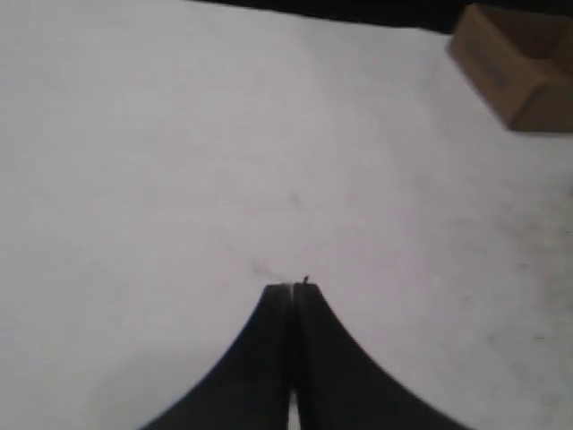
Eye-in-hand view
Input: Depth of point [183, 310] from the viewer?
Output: Roughly 22.1 cm.
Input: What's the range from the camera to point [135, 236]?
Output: Roughly 24.6 cm.
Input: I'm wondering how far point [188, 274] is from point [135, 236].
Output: Roughly 3.8 cm.
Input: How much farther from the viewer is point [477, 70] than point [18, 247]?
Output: Roughly 24.3 cm.
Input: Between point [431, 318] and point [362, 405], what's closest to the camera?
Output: Point [362, 405].
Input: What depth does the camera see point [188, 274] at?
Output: Roughly 23.6 cm.
